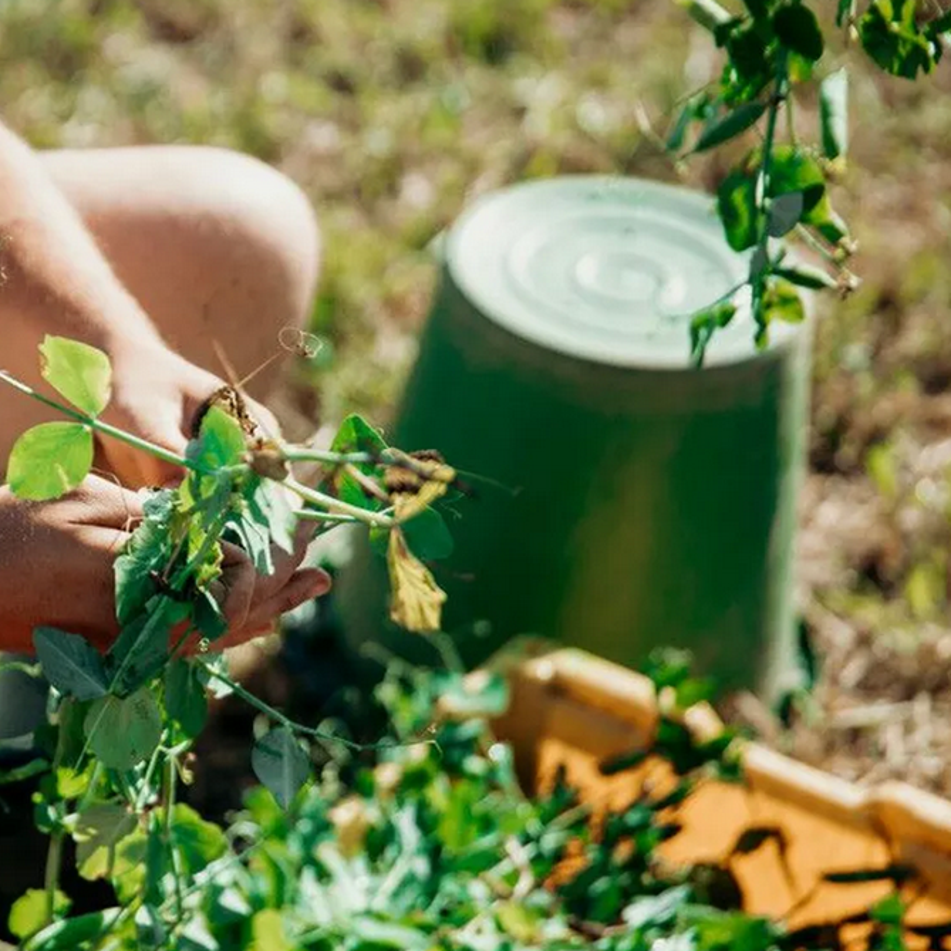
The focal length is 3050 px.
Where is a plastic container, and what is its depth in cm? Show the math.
Location: (603, 438)
Opposite edges: (557, 182), (638, 663)
Apparent size = √((638 - 557)² + (663 - 182)²) = 488 px
Real size ≈ 28.0 cm
Distance from the camera = focal length · real size / apparent size = 3050 · 28.0 / 488 = 175.0 cm
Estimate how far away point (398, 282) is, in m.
2.173
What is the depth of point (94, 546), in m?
1.291
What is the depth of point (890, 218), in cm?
225.5
